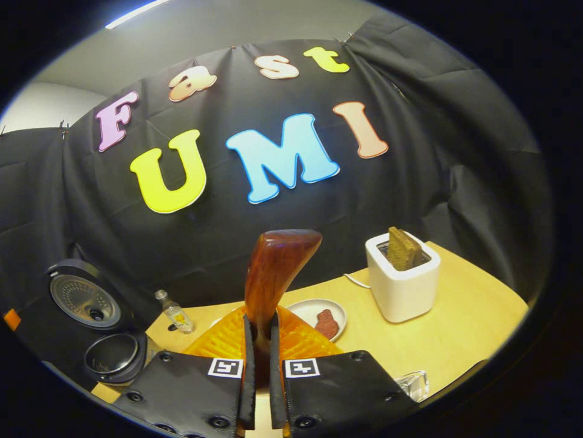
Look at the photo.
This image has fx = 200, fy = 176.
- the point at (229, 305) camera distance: 63.6 centimeters
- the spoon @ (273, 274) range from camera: 9.0 centimeters
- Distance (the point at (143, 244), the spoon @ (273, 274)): 87.4 centimeters
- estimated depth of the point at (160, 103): 62.9 centimeters
